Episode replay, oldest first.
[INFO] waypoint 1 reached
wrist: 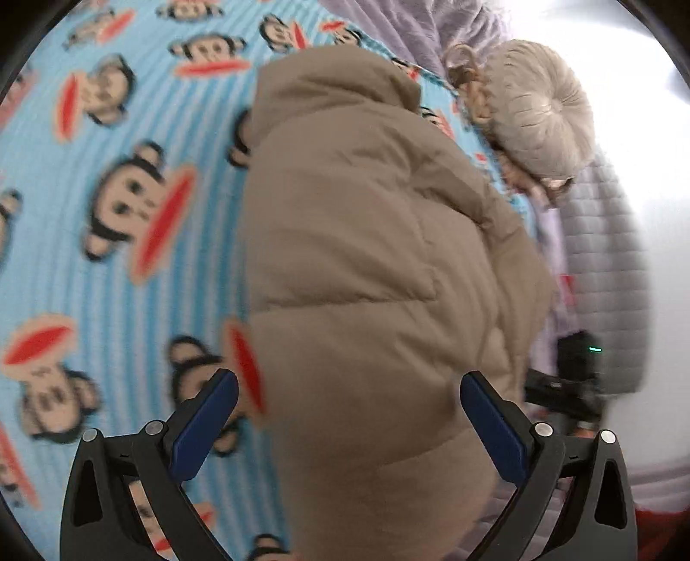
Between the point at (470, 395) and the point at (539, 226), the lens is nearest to the point at (470, 395).
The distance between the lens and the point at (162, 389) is 5 inches.
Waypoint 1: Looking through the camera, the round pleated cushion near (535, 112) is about 14 inches away.
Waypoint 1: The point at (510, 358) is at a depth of 6 inches.
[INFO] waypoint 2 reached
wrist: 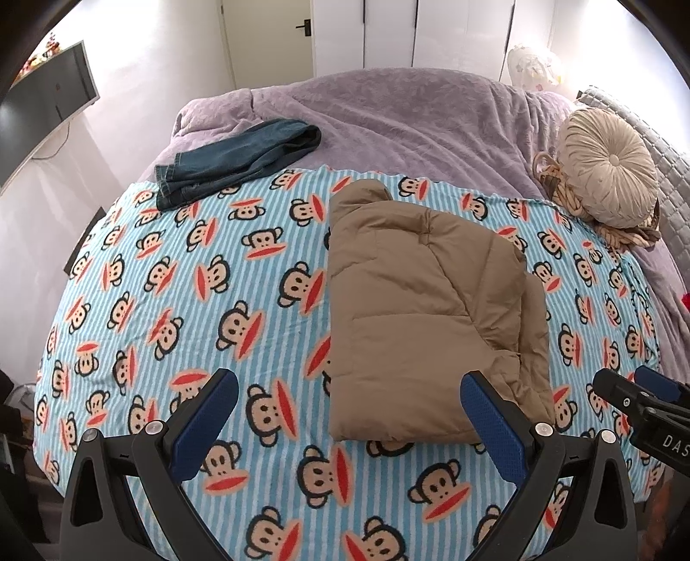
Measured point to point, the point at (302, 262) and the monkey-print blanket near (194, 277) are 8 inches apart.
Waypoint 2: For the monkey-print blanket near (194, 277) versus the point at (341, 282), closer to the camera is the point at (341, 282).
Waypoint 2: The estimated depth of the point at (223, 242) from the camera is 17 inches.
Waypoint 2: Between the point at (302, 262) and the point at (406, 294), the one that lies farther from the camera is the point at (302, 262).
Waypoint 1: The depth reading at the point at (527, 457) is 2 inches.
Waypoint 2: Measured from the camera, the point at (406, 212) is 13 inches away.
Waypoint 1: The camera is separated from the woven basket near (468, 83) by 15 inches.
